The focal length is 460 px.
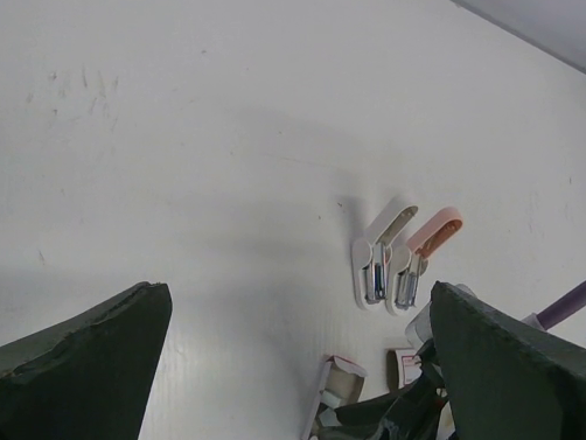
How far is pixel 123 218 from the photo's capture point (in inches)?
12.44

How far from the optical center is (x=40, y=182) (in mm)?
292

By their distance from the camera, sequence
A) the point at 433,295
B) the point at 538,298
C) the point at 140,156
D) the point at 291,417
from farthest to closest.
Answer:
1. the point at 538,298
2. the point at 291,417
3. the point at 140,156
4. the point at 433,295

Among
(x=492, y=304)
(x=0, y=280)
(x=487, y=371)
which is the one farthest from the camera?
(x=492, y=304)

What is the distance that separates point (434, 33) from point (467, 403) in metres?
0.534

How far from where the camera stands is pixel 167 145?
344 millimetres

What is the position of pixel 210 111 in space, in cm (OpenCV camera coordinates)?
(-6.6, -8.7, 36.9)

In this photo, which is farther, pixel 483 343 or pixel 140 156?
pixel 140 156

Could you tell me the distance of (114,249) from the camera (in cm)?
30.9

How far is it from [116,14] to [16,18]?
6.6cm

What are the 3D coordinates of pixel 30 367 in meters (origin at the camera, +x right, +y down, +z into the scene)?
(-0.045, 0.025, 0.077)

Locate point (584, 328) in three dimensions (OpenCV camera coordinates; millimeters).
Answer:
(408, 152, 628)

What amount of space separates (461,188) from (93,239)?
402 mm

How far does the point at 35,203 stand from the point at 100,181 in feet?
0.141

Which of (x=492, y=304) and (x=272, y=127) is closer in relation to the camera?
(x=272, y=127)

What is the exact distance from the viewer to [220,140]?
1.209 feet

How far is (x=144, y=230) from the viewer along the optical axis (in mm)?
323

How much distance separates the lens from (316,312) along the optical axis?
38.9 cm

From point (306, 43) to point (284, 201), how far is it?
0.159 metres

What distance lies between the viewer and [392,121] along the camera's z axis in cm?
48.5

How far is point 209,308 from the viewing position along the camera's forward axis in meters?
0.338

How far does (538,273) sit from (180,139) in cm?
48.9

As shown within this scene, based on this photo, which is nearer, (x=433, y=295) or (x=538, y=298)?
(x=433, y=295)
